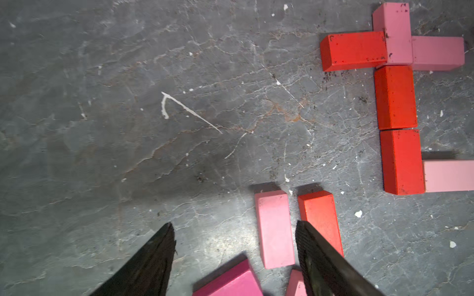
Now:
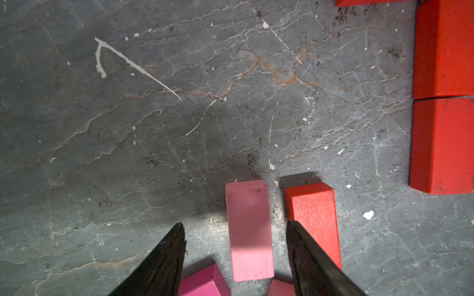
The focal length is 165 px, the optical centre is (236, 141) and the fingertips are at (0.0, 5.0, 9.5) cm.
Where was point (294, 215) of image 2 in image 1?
[307, 215]
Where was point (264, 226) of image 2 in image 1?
[285, 225]
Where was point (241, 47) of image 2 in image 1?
[263, 97]
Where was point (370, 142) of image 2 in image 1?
[354, 160]
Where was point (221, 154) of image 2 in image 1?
[250, 172]
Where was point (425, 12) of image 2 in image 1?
[379, 75]
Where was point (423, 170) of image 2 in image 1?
[391, 178]
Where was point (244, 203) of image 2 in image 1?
[269, 208]
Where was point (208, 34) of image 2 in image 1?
[240, 89]
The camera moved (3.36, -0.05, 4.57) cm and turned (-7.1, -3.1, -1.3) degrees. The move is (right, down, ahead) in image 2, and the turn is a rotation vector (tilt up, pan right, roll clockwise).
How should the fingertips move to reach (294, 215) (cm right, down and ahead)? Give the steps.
Same point in image 1: (307, 215)
Lens distortion: small, but non-square pixels can throw off triangulation
Estimated depth ≈ 11.0 cm
Right of the camera ≈ 3.9 cm
Down from the camera ≈ 4.6 cm
From the fingertips = (right, down, depth) - fingertips = (3.9, 4.6, 11.0) - (0.0, 5.0, 9.5) = (3.9, -0.4, 1.5) cm
Between the fingers? no
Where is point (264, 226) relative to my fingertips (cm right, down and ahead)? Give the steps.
Same point in image 1: (285, 225)
Lens distortion: small
With the camera's turn undone = (285, 225) rotated by (7.1, 3.1, 1.3) degrees = (290, 203)
Disparity in x = 290 - 264 = 26 px
Pixels from centre = 290 - 236 = 54 px
Depth = (focal length × move right - pixels from centre × move ahead) / disparity = (165 × 3.36 - 54 × 4.57) / 26 = (554.4 - 246.78) / 26 = 307.62 / 26 = 11.8 cm
Right of the camera ≈ 2.0 cm
Down from the camera ≈ 5.7 cm
From the fingertips = (right, down, depth) - fingertips = (2.0, 5.7, 11.8) - (0.0, 5.0, 9.5) = (2.0, 0.7, 2.3) cm
Between the fingers? no
